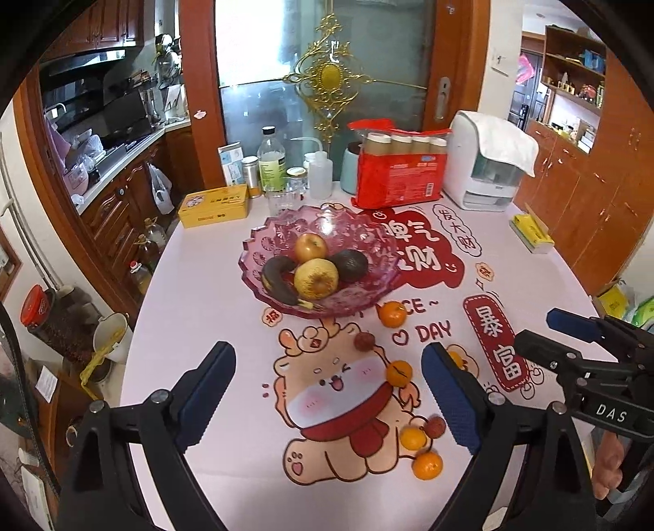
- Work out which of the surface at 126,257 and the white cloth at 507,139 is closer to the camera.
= white cloth at 507,139
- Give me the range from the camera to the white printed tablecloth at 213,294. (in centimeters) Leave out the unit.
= 44.3
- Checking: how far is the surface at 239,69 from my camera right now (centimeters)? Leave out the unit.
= 47.1
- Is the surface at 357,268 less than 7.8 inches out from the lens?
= no
